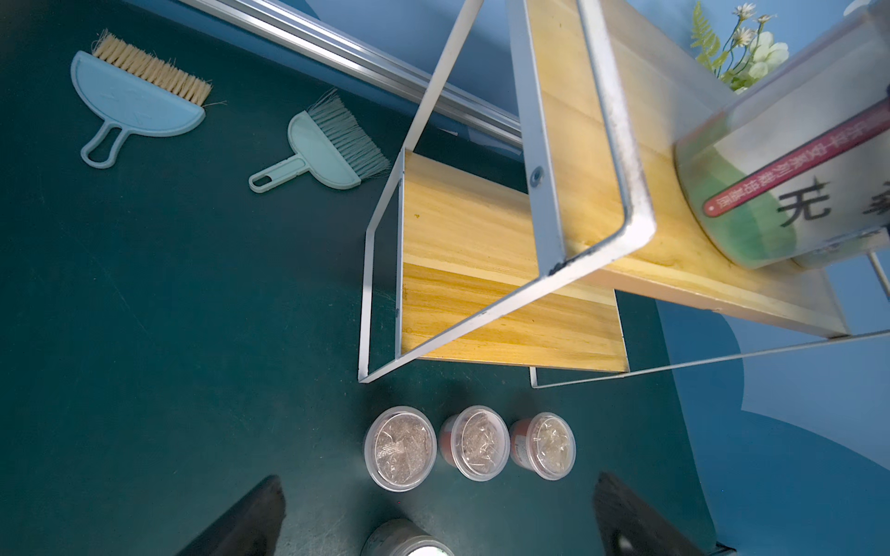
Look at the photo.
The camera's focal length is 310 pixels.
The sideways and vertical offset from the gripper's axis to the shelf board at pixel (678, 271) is 0.107 m right and 0.036 m up.
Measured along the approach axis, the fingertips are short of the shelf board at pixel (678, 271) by 0.067 m.
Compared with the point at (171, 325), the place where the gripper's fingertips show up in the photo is lower.
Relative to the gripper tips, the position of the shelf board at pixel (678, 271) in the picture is higher.
